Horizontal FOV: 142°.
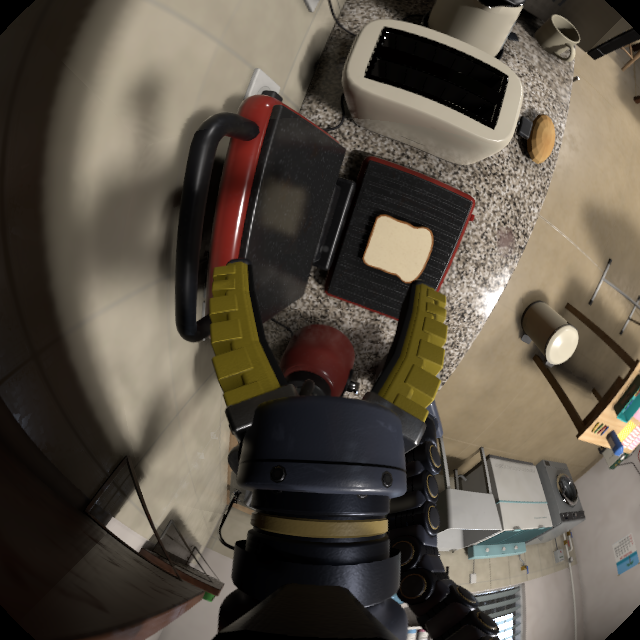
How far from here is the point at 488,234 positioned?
0.438m

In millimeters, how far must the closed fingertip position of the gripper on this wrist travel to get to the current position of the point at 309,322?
506

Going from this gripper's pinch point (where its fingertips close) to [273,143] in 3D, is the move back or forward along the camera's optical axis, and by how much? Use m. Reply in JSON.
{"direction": "forward", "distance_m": 0.077}

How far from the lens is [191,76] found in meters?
0.155

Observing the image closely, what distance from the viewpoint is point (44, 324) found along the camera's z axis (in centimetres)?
12.7

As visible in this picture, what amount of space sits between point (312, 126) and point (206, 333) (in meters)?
0.262

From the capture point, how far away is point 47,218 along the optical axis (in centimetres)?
10.2

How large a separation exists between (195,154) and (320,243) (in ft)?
1.022

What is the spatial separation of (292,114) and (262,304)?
235 mm

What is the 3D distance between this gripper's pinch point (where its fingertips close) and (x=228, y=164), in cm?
18.9

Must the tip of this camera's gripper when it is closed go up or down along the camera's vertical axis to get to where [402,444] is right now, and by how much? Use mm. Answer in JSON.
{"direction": "down", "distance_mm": 45}

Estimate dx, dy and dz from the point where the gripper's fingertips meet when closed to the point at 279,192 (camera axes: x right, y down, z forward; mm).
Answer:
(-48, -126, 130)

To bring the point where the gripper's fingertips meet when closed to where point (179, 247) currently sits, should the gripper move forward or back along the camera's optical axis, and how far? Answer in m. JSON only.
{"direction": "forward", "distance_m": 0.062}

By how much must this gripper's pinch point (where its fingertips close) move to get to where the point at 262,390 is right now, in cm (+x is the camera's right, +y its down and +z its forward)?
(-2.2, 3.2, -4.8)

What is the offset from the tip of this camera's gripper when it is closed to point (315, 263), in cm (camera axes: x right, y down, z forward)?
(-1.4, -9.8, 36.5)

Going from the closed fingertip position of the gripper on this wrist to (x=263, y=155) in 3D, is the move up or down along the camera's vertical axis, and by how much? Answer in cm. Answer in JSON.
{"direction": "up", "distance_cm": 14.3}

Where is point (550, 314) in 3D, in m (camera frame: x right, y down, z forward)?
(1.328, -0.032, 1.069)

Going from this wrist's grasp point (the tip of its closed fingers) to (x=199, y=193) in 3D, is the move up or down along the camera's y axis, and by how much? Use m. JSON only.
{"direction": "up", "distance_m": 0.086}

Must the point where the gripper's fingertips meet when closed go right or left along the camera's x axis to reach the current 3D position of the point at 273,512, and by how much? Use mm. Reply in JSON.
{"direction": "left", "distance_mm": 16}

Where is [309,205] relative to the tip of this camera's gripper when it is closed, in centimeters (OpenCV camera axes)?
(-1.9, -14.7, 20.9)
